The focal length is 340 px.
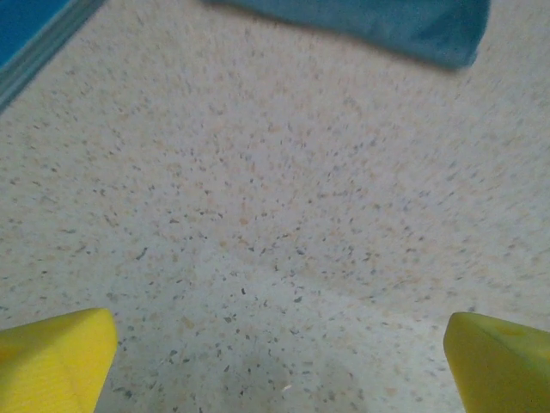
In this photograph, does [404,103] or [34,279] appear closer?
[34,279]

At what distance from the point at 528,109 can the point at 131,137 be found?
0.924 feet

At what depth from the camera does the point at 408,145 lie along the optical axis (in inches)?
8.73

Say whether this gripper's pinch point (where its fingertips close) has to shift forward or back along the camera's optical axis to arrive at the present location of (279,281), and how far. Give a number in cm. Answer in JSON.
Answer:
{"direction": "forward", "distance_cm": 8.3}

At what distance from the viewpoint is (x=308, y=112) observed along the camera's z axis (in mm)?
231

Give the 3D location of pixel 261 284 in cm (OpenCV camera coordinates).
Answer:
(-0.7, 4.1, 17.5)

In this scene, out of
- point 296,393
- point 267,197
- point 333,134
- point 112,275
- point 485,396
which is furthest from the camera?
point 333,134

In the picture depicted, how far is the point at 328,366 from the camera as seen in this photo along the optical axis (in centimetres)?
15.9

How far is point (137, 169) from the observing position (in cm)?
20.4

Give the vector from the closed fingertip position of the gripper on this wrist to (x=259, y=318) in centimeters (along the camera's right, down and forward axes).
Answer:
(-0.9, 2.2, 7.4)

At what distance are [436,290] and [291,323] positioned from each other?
80 mm

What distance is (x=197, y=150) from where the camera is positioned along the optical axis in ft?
0.697

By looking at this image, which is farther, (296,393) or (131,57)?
(131,57)

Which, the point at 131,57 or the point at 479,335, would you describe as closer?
the point at 479,335

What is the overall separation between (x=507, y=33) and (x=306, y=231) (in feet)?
0.853

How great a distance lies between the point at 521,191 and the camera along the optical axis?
0.688ft

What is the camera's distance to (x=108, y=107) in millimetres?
225

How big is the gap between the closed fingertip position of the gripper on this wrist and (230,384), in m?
0.080

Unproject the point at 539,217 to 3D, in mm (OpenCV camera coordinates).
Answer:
(161, 7, 202)

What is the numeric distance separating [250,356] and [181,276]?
2.10 inches

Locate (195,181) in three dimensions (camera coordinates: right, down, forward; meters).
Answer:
(-0.048, -0.015, 0.202)

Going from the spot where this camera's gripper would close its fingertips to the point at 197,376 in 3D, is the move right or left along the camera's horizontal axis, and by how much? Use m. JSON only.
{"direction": "left", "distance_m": 0.037}

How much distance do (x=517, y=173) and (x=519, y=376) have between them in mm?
194

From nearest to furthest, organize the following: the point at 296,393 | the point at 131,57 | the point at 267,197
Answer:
the point at 296,393 → the point at 267,197 → the point at 131,57

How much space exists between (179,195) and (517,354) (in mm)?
171

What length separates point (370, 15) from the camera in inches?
10.38

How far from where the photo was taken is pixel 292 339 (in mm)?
163
